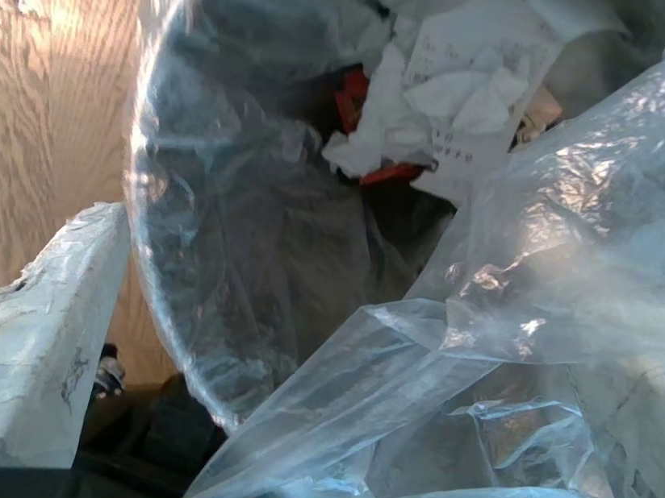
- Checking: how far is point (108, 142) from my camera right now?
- roughly 46.3 centimeters
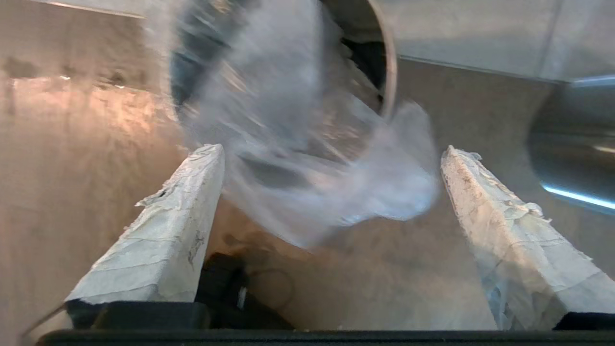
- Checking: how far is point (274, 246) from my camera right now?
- roughly 60.3 centimeters
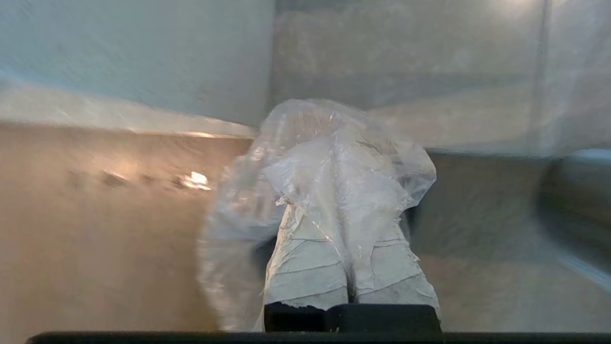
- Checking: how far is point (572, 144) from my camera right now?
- roughly 53.7 centimeters
